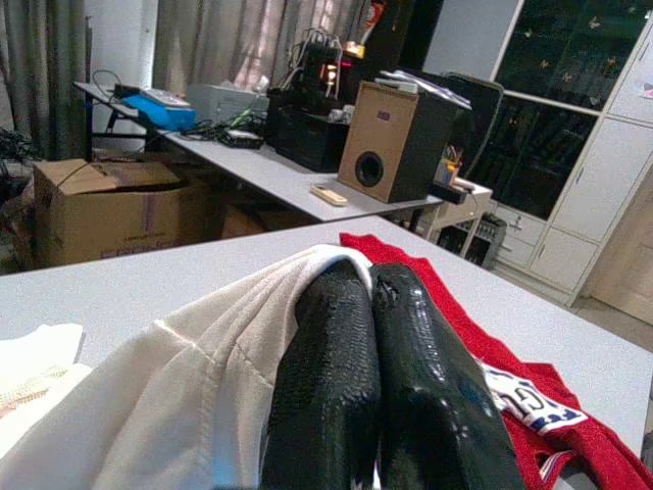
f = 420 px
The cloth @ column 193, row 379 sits 96mm from the camera.
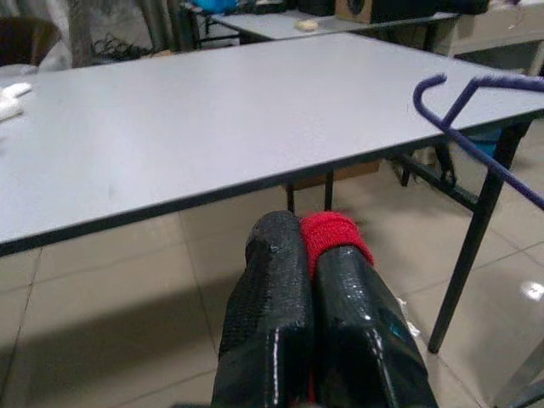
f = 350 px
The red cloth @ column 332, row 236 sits 78mm from the camera.
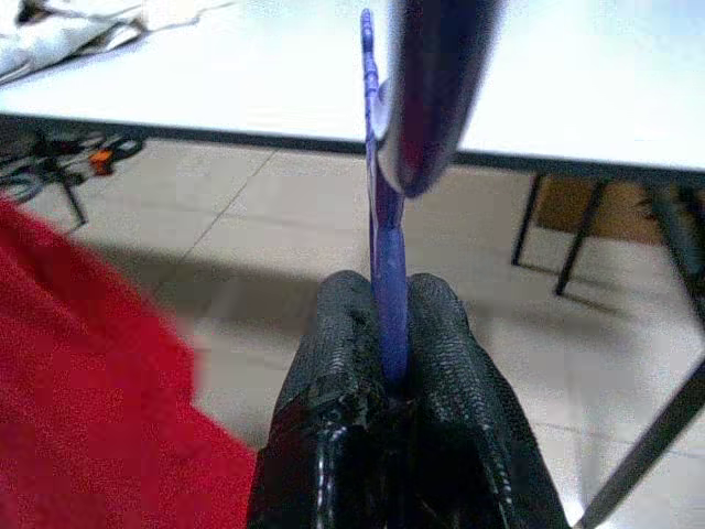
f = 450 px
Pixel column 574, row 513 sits 769mm from the camera.
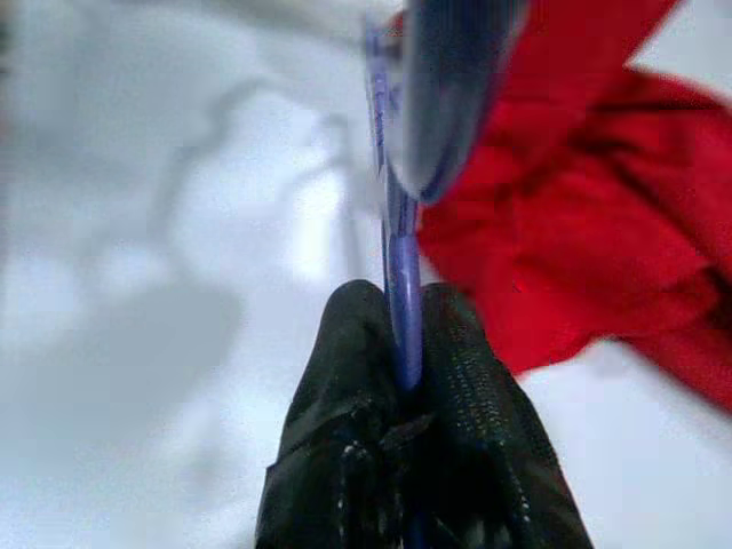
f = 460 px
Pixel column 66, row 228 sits 160mm from the camera.
